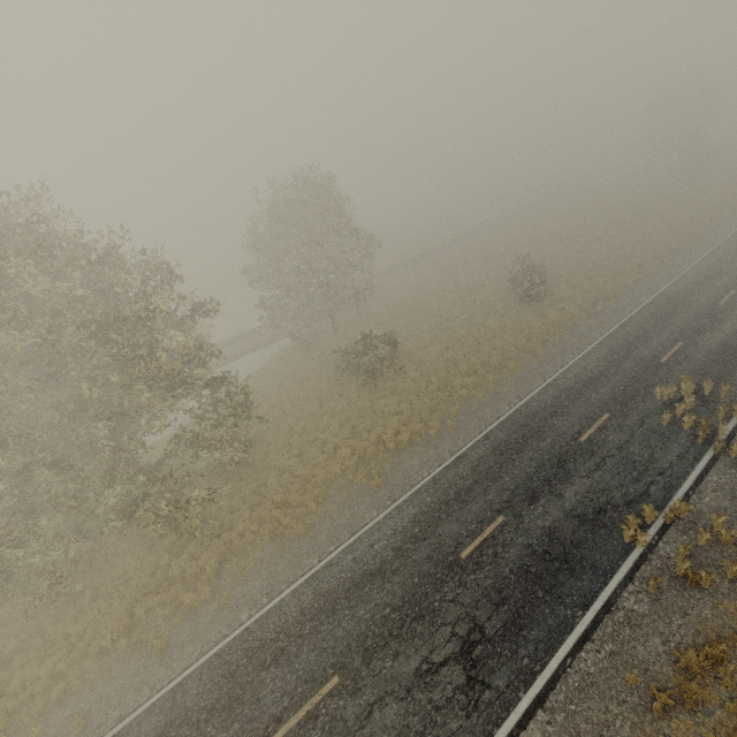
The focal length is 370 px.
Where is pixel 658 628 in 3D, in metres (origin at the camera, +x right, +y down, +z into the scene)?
(7.74, 6.94, 9.85)

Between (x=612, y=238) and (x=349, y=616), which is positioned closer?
(x=349, y=616)

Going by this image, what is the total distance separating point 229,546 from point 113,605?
15.8ft

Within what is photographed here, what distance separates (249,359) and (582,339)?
28.7m

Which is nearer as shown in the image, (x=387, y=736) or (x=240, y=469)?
(x=387, y=736)

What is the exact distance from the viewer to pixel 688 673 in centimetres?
896

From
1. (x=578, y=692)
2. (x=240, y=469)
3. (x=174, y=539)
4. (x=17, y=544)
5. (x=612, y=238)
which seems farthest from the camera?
(x=612, y=238)

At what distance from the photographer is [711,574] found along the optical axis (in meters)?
10.0

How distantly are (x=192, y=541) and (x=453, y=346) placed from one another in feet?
64.6

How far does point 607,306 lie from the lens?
2570cm

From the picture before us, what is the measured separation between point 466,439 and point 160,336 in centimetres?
1447

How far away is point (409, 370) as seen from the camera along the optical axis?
25.4 m

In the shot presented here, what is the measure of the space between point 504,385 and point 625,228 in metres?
31.0

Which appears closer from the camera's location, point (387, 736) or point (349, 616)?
point (387, 736)

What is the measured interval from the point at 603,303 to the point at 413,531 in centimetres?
2137

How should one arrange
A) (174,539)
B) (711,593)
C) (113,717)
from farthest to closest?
(174,539), (113,717), (711,593)

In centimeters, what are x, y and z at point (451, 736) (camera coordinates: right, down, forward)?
(203, 895, 897)

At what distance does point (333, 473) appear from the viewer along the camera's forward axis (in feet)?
60.0

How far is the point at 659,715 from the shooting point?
8.48 m

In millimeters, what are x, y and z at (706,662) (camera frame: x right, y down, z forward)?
(8018, 6980, 8742)

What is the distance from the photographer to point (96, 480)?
13.9 m
